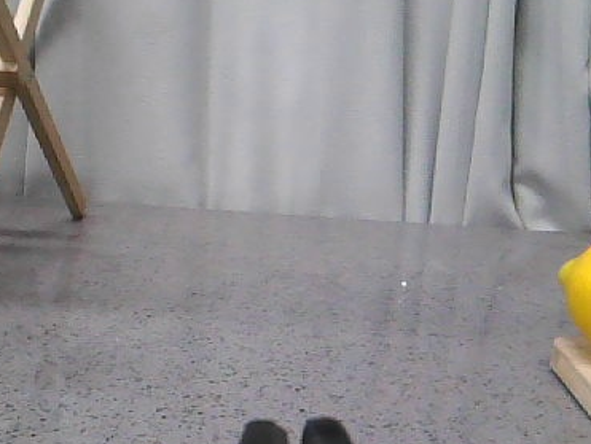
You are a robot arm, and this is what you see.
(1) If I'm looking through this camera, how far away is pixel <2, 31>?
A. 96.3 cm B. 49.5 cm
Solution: B.
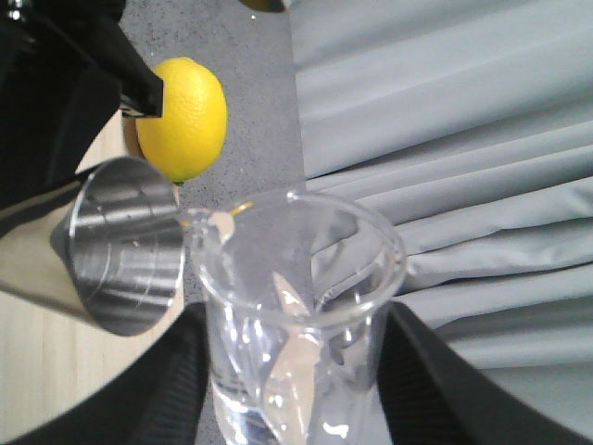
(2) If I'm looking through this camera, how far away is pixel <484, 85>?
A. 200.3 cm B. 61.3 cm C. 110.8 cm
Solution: B.
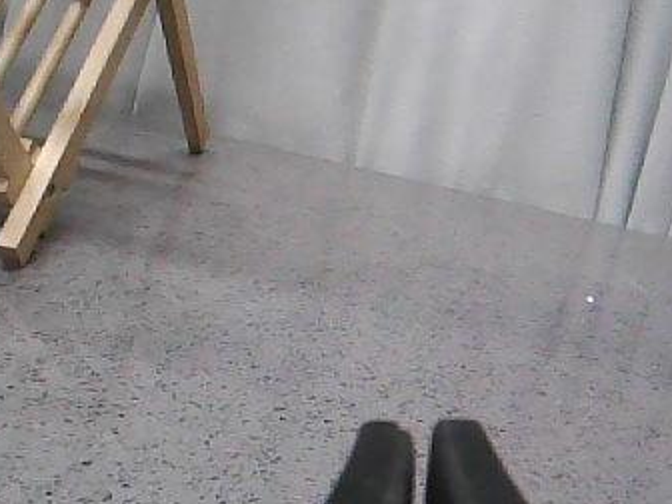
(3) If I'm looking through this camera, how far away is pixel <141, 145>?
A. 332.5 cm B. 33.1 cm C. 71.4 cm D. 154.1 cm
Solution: C.
